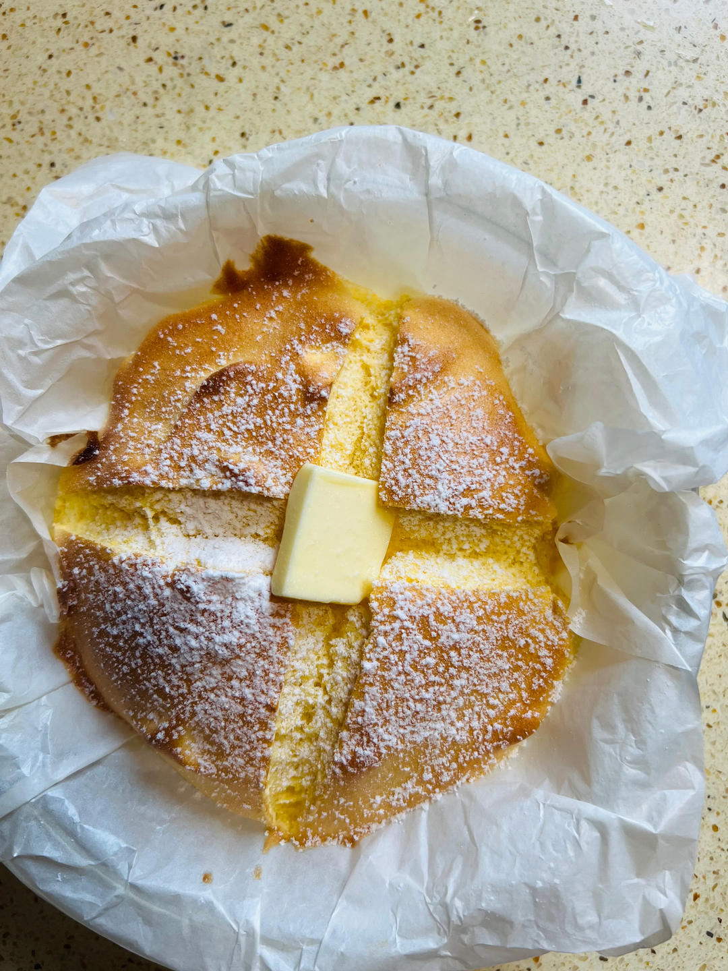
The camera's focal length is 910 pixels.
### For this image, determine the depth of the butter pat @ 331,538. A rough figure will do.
Maybe 9 inches.

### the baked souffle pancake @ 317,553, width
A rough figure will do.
Probably around 5 inches.

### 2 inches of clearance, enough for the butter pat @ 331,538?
yes

